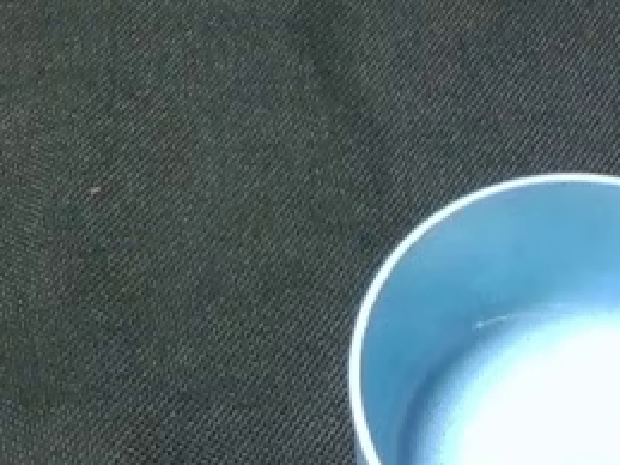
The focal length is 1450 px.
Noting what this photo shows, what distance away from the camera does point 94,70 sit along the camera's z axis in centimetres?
44.6

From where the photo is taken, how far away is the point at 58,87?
0.442m

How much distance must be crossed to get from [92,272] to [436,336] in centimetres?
9.9

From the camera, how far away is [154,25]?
0.456m

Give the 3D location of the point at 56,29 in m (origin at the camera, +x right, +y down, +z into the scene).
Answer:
(-0.079, -0.063, 0.454)

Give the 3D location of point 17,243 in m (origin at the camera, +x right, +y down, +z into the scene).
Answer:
(-0.083, 0.003, 0.412)

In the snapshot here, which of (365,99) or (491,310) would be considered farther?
(365,99)

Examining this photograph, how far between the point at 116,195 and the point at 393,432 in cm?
11.0

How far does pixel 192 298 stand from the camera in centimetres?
40.4

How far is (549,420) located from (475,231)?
5.5cm

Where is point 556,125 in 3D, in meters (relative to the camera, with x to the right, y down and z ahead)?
(0.074, -0.032, 0.438)

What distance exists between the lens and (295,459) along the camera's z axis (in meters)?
0.380

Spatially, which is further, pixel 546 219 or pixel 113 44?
pixel 113 44

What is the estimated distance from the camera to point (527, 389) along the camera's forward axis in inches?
15.17

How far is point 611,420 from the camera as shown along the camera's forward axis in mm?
381

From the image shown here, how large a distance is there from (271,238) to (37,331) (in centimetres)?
7.1

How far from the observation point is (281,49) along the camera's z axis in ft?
1.481

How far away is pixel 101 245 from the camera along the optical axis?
0.412 meters

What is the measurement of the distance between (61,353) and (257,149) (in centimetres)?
8.6

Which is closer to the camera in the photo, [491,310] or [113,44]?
[491,310]

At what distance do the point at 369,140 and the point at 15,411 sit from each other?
13.1 cm
